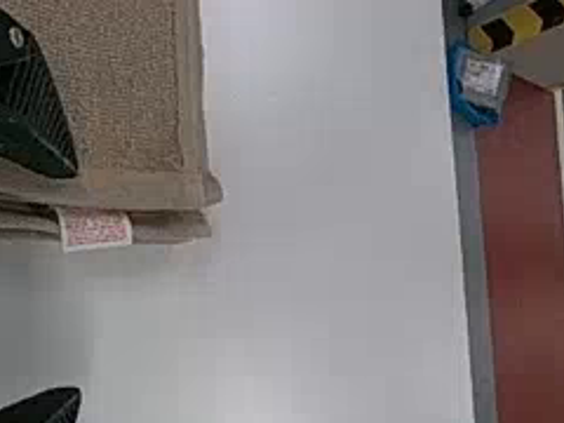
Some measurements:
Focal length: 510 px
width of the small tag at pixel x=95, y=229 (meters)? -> 0.017
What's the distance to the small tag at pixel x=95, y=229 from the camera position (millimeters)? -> 218
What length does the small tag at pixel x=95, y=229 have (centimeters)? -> 2.9
